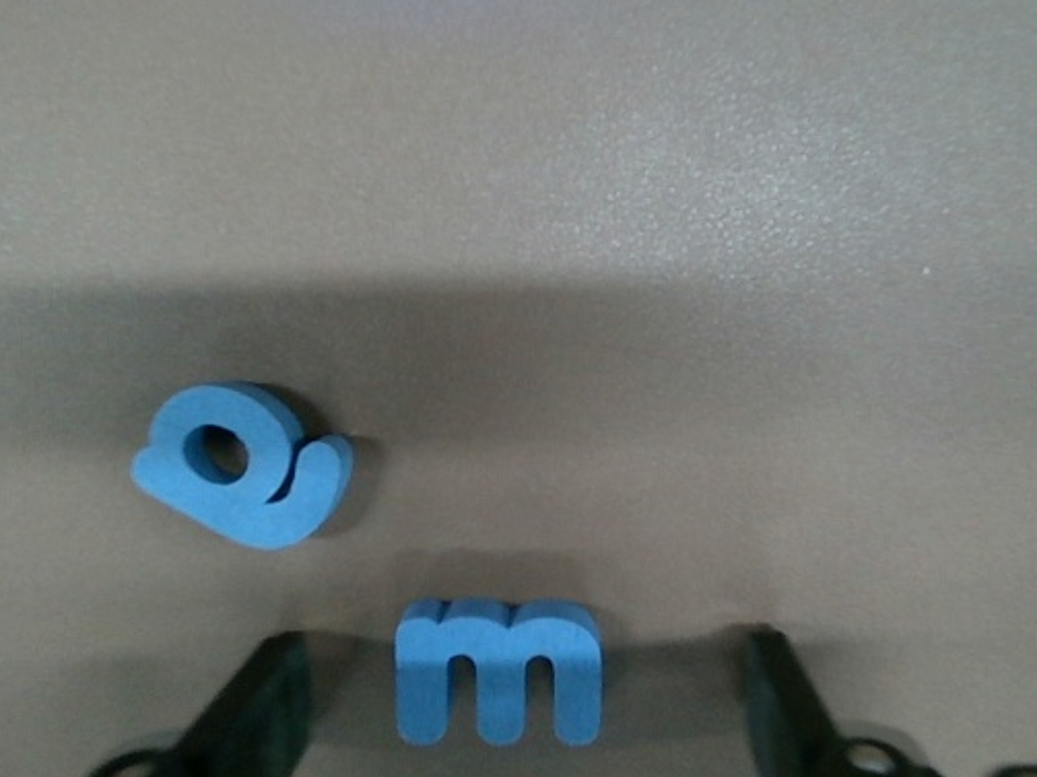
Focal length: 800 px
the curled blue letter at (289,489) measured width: 3cm
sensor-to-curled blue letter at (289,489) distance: 14cm
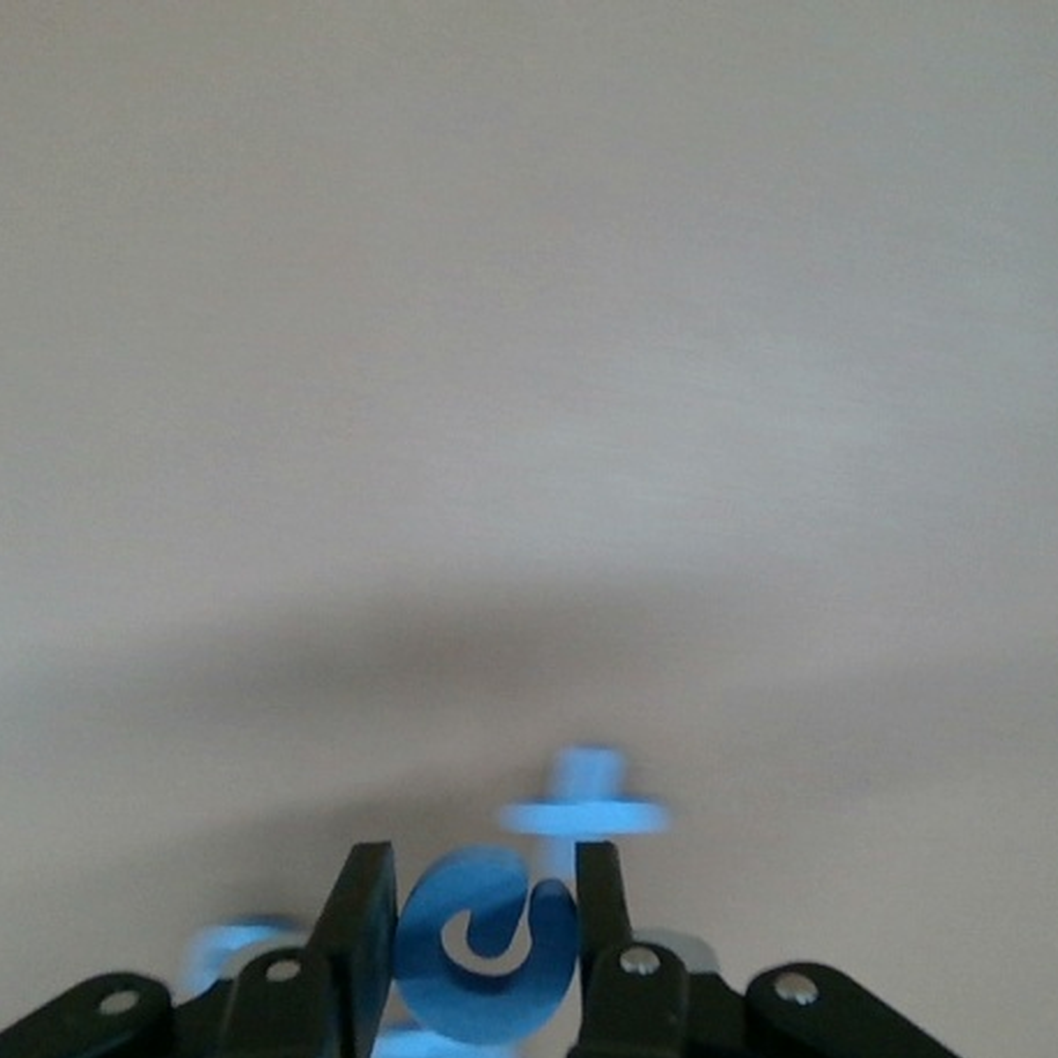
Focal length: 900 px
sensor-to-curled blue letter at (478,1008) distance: 15cm
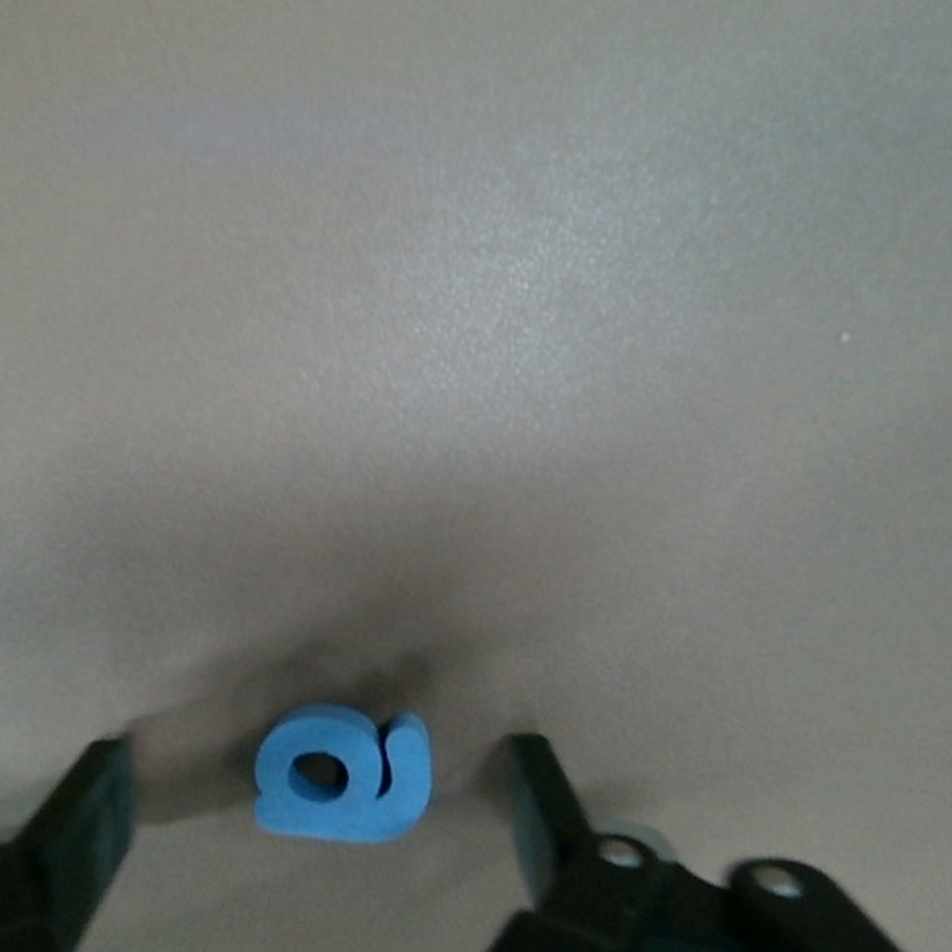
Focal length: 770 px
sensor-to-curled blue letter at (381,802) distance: 14cm
